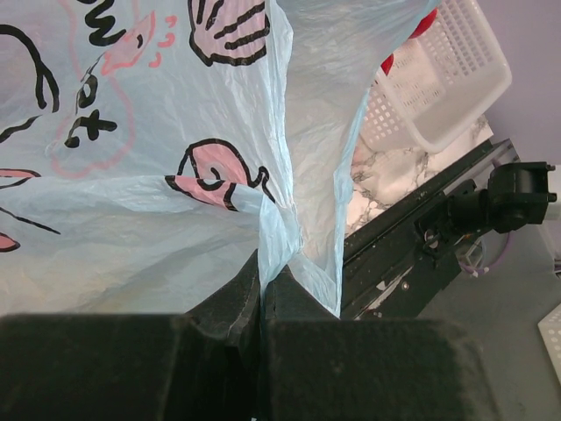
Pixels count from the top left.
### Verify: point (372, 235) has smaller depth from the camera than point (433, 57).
Yes

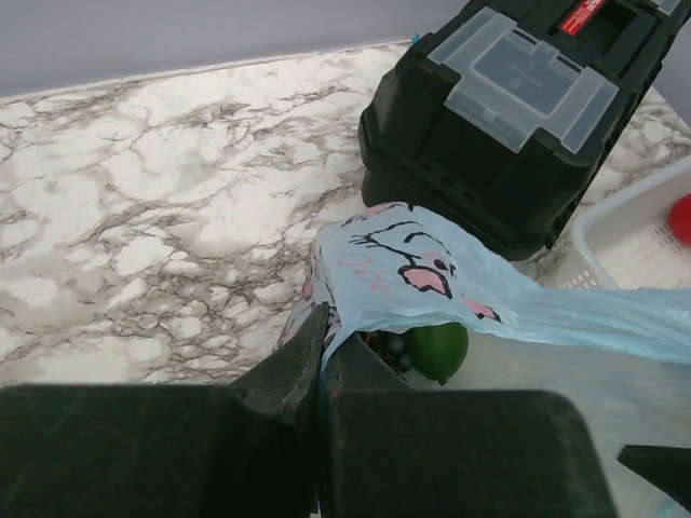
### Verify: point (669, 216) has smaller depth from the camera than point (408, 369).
No

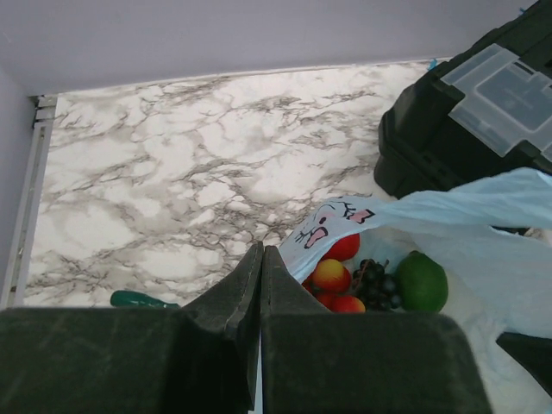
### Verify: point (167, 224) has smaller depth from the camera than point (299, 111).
Yes

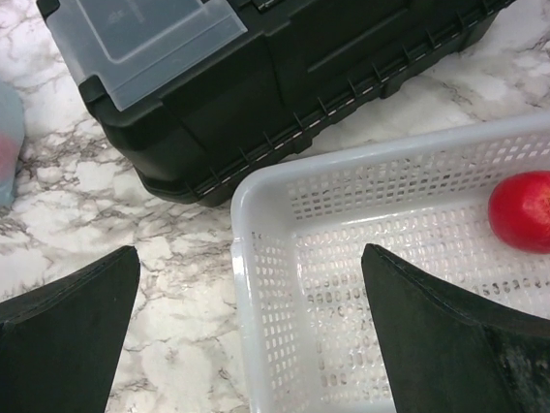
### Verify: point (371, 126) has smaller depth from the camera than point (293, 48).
No

